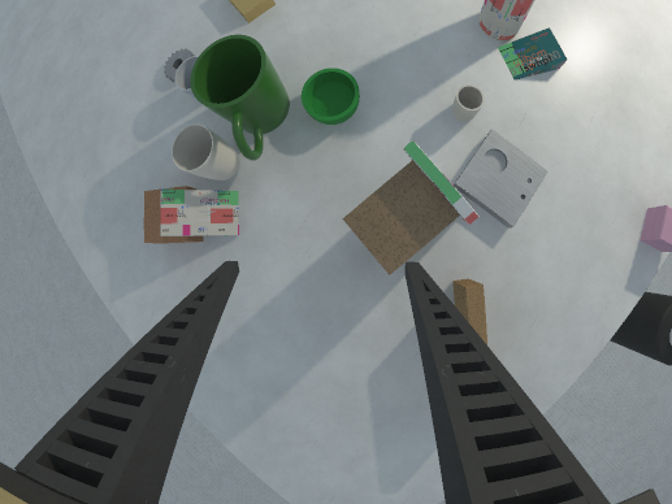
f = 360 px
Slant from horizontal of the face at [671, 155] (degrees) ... 0°
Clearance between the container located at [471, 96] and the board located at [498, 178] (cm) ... 2 centimeters
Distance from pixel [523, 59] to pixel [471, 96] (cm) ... 9 centimeters
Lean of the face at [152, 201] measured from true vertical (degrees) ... 90°
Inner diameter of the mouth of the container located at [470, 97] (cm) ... 3 centimeters
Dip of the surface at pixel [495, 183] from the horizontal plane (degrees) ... 0°
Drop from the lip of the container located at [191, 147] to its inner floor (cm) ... 7 centimeters
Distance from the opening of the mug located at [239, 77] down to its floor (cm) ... 10 centimeters
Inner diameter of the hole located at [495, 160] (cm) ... 3 centimeters
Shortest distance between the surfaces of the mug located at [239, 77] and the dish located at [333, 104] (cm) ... 2 centimeters
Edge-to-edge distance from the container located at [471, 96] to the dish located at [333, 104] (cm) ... 10 centimeters
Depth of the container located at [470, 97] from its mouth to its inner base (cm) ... 3 centimeters
